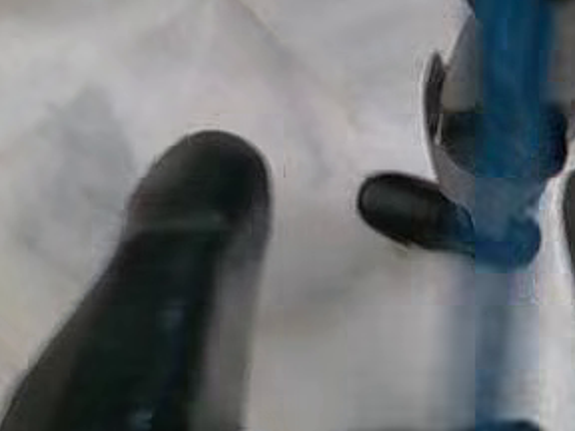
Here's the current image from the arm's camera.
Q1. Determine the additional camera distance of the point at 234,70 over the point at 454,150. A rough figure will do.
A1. Just about 53cm.

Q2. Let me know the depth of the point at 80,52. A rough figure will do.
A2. The camera is 88cm from the point at 80,52.

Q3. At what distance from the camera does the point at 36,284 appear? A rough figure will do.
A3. Somewhere near 84cm.

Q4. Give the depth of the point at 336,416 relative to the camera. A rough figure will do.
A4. I'd say 80cm.

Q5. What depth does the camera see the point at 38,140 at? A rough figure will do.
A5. I'd estimate 86cm.

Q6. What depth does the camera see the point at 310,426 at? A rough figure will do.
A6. Roughly 80cm.

